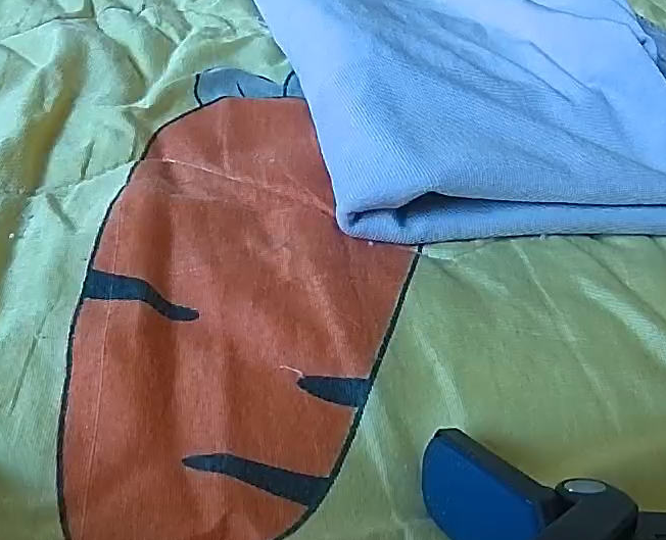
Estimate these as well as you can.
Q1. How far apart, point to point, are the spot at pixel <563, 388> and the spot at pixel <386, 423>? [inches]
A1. ~1.8 in

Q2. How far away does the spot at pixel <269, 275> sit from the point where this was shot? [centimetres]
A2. ~19.4 cm

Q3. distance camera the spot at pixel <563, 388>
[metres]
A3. ~0.175 m

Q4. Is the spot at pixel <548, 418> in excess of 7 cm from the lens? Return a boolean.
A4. True

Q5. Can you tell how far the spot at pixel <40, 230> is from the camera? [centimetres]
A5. ~19.3 cm

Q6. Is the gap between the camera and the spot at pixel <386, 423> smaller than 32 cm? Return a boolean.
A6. True

